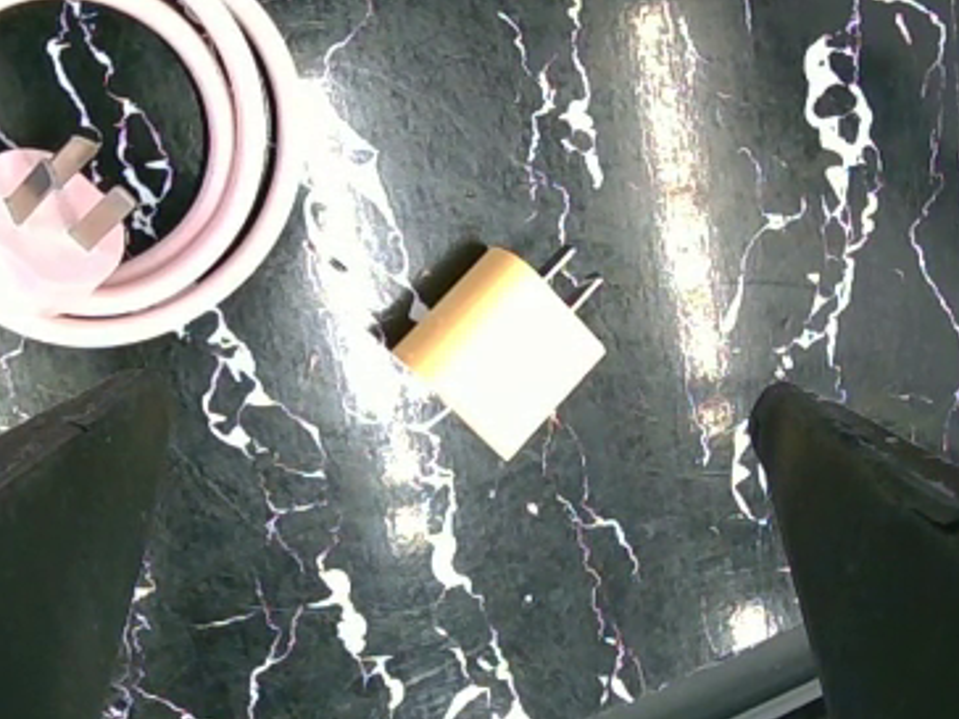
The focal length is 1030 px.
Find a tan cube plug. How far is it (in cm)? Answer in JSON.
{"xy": [504, 346], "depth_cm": 27.5}
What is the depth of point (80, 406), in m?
0.13
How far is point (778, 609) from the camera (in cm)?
36.1
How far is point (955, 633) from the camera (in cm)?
9.3
